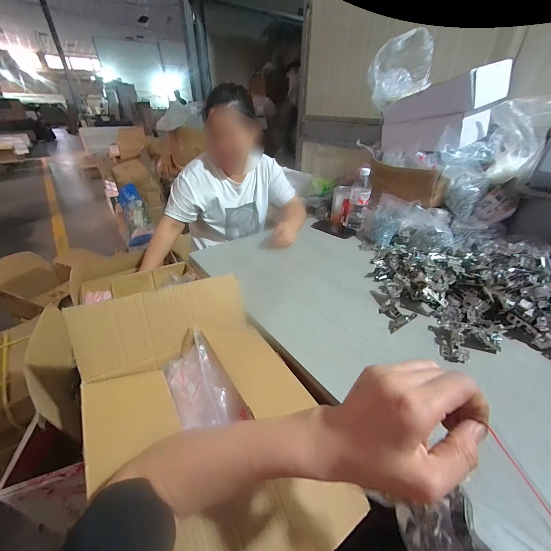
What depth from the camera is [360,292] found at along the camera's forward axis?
0.681 meters

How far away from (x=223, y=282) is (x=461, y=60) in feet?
3.678

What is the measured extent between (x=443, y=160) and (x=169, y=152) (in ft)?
7.386

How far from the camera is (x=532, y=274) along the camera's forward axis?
53.9cm

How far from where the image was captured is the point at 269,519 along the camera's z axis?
1.020 ft

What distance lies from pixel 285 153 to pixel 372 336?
2.319 metres

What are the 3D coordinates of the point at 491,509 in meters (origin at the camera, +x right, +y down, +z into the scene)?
(0.172, 0.186, 0.204)

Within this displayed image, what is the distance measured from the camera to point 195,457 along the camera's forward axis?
0.823 ft

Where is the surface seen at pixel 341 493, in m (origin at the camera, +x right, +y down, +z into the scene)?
(0.092, 0.302, 0.356)

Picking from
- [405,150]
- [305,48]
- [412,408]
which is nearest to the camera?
[412,408]

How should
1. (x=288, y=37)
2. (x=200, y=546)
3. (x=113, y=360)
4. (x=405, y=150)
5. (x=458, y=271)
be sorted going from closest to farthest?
(x=200, y=546) < (x=113, y=360) < (x=458, y=271) < (x=405, y=150) < (x=288, y=37)

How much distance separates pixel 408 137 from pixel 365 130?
1.385 ft

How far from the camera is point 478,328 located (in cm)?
52.1

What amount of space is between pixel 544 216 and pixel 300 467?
3.057 ft

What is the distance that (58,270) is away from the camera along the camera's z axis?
1.635 metres

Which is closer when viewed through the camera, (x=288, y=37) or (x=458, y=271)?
(x=458, y=271)

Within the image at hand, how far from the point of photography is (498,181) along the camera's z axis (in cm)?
80.1

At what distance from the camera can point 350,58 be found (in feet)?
3.796

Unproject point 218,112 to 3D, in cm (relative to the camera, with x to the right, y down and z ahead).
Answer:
(-18.5, -52.5, 82.7)

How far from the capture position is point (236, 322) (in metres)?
0.542

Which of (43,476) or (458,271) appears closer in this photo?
(458,271)

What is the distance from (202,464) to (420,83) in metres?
1.174

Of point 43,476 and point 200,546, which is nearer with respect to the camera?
point 200,546
